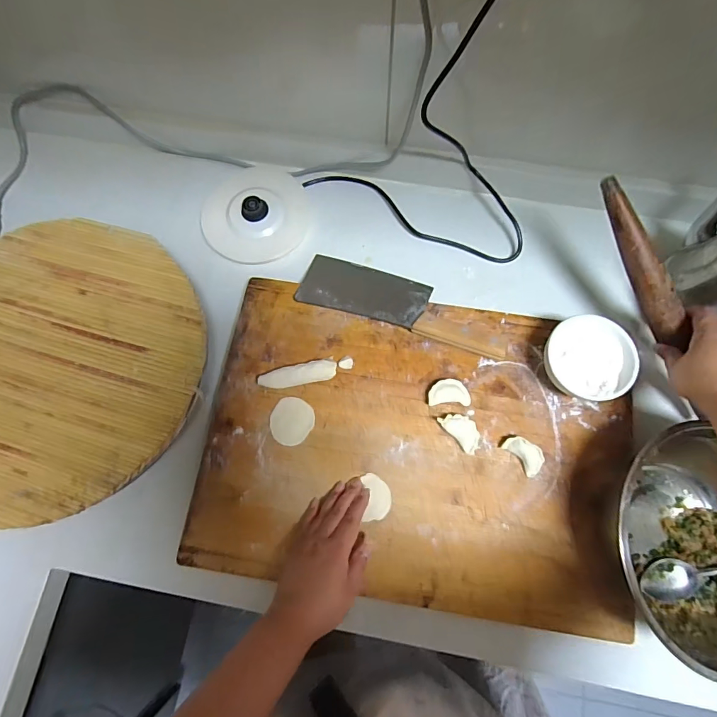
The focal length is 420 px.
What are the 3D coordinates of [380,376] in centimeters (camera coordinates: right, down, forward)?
(2.7, 2.2, 52.2)

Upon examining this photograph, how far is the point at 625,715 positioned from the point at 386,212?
1312 mm

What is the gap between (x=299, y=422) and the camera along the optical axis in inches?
19.95

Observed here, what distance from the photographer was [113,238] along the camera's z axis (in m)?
0.48

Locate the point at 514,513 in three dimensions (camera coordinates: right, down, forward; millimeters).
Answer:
(178, 177, 480)

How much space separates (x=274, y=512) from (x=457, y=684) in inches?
12.23

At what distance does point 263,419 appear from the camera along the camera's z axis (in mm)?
509

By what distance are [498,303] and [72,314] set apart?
0.52 metres

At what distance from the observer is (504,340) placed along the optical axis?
0.51 metres

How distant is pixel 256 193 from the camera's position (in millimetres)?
603

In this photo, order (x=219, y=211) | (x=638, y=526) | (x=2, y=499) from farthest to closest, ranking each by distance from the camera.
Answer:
(x=219, y=211)
(x=638, y=526)
(x=2, y=499)

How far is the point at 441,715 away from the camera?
40.3 centimetres

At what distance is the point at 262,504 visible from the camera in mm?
484

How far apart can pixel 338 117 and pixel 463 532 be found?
57.8 cm

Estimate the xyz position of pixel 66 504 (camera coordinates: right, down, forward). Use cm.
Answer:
(-28.4, 14.3, 40.9)

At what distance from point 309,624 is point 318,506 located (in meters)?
0.12

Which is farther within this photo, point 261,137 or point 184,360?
point 261,137

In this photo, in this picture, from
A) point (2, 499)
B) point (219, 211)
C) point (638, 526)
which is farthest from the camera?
point (219, 211)

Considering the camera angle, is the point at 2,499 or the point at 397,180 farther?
the point at 397,180

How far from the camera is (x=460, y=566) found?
0.46 m

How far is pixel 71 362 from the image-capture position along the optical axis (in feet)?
1.45

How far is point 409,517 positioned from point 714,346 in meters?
0.35

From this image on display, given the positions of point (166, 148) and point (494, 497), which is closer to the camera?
point (494, 497)
